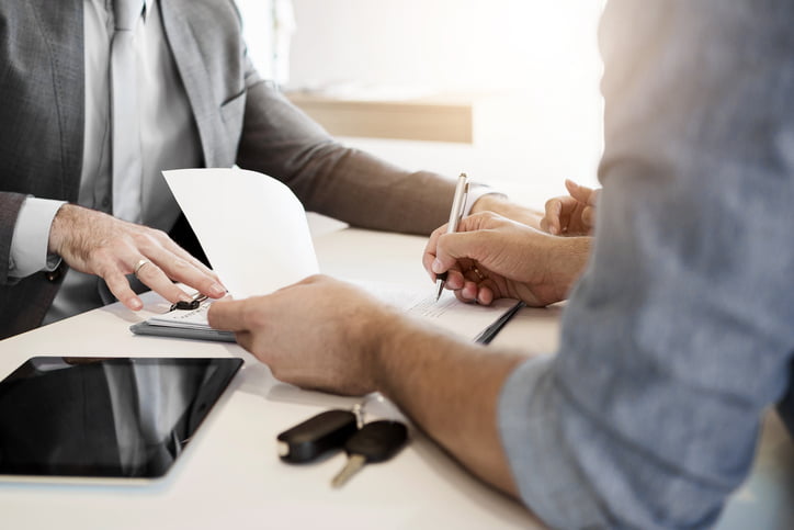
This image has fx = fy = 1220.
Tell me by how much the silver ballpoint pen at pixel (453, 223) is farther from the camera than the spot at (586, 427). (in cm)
47 centimeters

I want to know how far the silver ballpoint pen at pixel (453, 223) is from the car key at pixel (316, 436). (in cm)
42 centimeters

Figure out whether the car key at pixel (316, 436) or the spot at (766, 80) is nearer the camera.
the spot at (766, 80)

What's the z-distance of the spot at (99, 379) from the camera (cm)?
106 centimeters

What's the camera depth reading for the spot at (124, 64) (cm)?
160 centimeters

